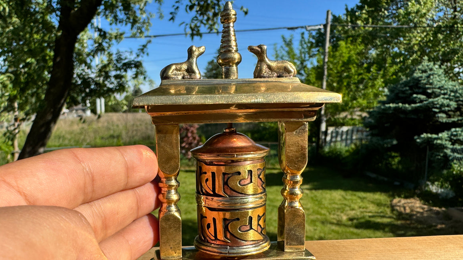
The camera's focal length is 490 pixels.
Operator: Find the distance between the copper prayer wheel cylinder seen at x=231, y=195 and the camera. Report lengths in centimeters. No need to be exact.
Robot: Looks like 21 cm.
